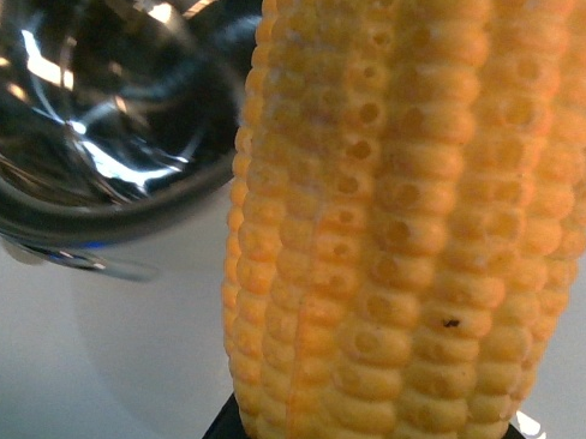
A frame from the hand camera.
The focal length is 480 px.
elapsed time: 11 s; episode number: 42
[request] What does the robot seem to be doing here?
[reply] Probably picking up or moving an item
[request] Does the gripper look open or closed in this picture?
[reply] I can't tell, because the large object in front hides most of the gripper.
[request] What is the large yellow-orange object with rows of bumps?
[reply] It is an ear of corn, possibly a toy one.
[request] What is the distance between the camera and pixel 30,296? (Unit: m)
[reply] 0.349 m
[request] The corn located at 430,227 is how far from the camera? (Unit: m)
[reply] 0.056 m
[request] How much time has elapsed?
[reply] The elapsed time is 11 seconds.
